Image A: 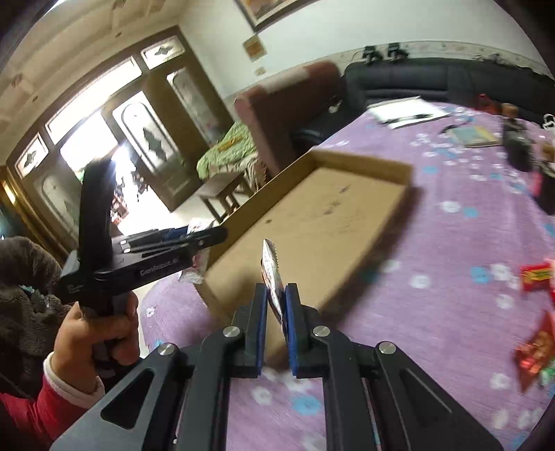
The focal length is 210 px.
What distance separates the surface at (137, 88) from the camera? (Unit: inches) 76.4
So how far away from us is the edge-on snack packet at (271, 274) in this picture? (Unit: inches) 4.9
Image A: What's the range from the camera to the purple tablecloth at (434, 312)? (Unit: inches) 5.7
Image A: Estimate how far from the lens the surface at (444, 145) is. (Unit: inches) 11.3
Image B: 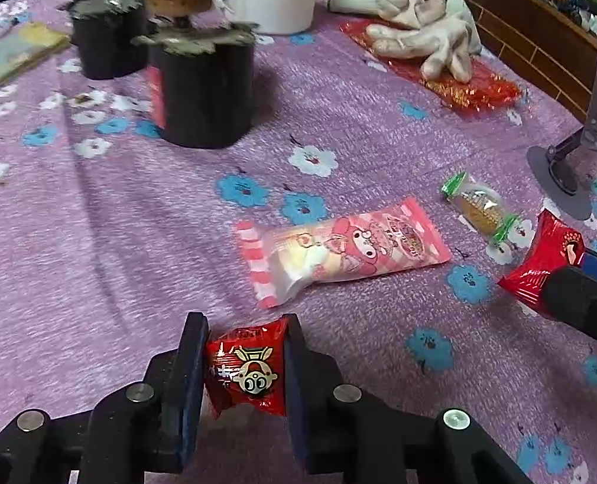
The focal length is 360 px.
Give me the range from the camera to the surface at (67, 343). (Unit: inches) 4.6
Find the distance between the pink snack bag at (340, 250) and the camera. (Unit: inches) 5.9
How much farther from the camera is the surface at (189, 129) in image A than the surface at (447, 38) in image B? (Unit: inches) 95.0
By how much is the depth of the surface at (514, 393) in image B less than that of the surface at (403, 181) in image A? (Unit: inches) 4.7
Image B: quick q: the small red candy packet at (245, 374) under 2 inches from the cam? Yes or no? no
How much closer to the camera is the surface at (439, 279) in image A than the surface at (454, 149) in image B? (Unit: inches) 2.0
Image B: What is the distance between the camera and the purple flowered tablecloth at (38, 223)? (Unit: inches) 5.5
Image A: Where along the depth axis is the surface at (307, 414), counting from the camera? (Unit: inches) 5.1
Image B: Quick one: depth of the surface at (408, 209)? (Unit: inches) 7.0
